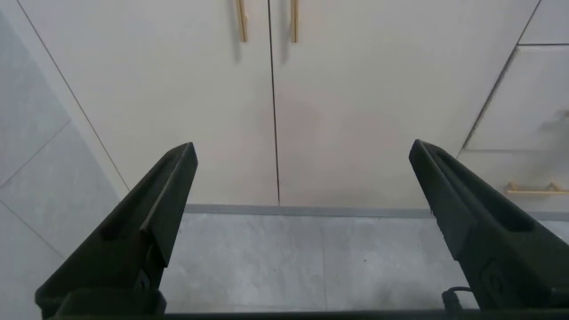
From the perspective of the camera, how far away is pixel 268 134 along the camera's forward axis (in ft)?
2.060

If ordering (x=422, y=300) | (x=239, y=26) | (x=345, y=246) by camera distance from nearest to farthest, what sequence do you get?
1. (x=239, y=26)
2. (x=422, y=300)
3. (x=345, y=246)

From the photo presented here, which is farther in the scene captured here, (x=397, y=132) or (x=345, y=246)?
(x=345, y=246)

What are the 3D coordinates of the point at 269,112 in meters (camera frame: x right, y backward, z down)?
(-0.029, -0.589, -0.110)

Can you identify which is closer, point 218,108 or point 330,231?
point 218,108

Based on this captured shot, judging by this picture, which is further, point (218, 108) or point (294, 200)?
point (294, 200)

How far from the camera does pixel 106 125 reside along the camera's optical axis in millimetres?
623

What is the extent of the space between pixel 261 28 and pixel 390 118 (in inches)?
12.20

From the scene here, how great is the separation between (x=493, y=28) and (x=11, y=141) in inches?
33.62

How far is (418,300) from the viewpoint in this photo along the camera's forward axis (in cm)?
69.4

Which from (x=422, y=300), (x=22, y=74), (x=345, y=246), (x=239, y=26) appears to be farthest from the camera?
(x=345, y=246)

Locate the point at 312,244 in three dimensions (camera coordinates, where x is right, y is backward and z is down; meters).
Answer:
(0.081, -0.817, 0.226)

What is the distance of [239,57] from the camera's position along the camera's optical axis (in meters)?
0.511

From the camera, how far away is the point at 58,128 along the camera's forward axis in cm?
58.6

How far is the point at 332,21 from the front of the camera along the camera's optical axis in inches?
18.26

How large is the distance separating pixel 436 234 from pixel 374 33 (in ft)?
2.086

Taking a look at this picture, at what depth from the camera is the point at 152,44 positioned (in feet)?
1.638

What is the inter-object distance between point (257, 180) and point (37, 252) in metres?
0.476

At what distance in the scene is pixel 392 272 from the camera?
0.749m

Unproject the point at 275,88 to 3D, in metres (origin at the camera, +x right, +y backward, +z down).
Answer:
(-0.017, -0.551, -0.150)

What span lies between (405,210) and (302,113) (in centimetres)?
46.5

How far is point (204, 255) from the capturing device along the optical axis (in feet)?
2.628

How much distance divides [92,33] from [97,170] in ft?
1.139
